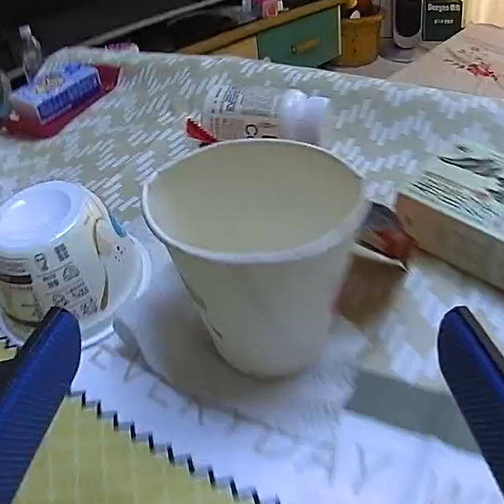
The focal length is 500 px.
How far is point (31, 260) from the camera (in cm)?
20.3
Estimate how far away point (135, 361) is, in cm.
21.2
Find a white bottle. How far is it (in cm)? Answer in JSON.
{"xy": [238, 111], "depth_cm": 32.3}
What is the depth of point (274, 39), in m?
1.816
